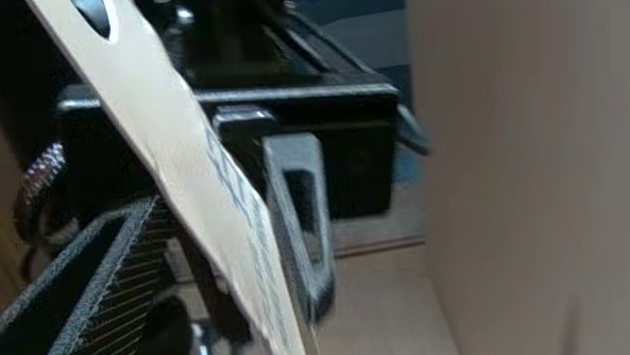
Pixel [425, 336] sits 1.29 m from the camera.
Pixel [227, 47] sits 0.24 m from the camera.
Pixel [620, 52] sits 0.45 m from the camera.
